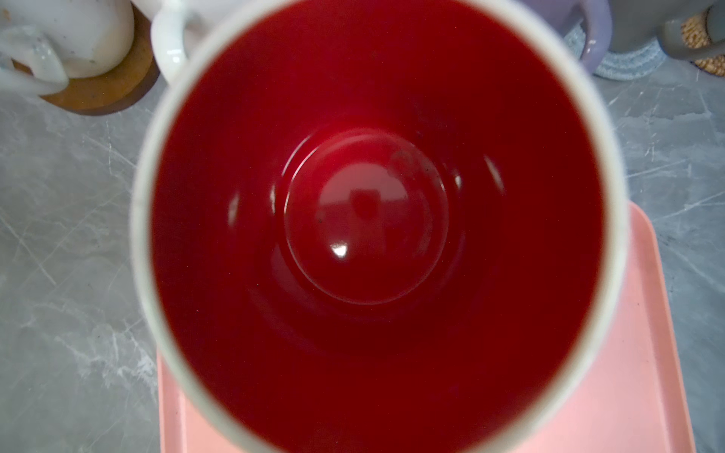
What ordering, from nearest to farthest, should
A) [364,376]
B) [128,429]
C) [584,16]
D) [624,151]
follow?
[364,376] → [584,16] → [128,429] → [624,151]

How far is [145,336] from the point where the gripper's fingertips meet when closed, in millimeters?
186

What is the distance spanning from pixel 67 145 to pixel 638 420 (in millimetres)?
490

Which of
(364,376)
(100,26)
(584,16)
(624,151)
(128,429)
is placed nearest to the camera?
(364,376)

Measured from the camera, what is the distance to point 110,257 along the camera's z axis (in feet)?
0.64

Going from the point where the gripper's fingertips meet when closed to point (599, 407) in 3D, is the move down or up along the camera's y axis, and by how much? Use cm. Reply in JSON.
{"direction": "down", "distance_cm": 8.4}

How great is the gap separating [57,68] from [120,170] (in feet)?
0.23

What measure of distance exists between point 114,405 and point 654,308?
418 millimetres

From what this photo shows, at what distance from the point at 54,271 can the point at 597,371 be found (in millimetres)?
425

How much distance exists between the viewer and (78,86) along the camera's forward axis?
19.4 cm

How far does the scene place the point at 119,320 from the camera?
192mm

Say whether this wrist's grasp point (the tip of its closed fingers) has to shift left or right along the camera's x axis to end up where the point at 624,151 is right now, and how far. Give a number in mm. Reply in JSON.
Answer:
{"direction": "right", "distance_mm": 235}

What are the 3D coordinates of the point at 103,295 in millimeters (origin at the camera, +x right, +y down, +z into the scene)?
(-190, 52, 193)

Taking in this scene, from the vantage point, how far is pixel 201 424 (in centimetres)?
18.4

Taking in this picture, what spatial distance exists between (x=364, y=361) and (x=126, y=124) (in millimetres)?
250

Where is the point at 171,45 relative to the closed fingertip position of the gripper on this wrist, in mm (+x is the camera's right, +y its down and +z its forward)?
(-79, -124, 18)

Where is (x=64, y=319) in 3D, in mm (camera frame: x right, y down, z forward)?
(-217, 68, 190)

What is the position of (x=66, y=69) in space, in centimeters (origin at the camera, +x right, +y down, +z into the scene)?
(-19.4, -9.7, 17.1)

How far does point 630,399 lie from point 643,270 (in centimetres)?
9.5

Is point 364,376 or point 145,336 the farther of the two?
point 145,336

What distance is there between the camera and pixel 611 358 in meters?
0.20

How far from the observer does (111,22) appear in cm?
17.0

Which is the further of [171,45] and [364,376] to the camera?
[171,45]

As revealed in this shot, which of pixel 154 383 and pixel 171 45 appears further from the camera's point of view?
pixel 154 383

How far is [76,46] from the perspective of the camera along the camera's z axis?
161 millimetres

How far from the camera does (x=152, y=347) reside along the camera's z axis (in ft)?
0.63

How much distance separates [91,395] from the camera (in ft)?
0.61
